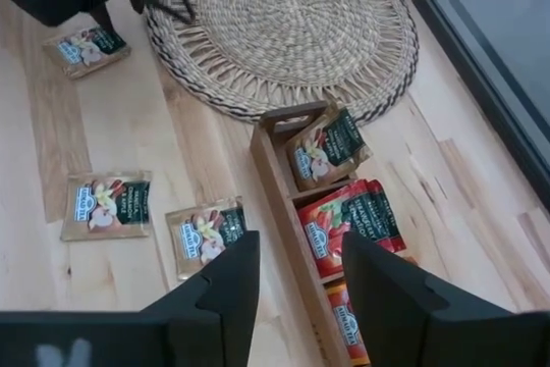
<question>I'd like to know the width of the paper tea sachet at column 81, row 51.</question>
<answer>Something like 3.0 inches.</answer>
<question>At what distance from the camera does the brown-gold tea sachet at column 206, row 225 appear?</question>
<answer>It's about 12.5 inches away.</answer>
<question>What is the true 3D distance from the paper tea sachet at column 81, row 51 to the wooden tray at column 283, row 121?</question>
<answer>Around 9.6 inches.</answer>
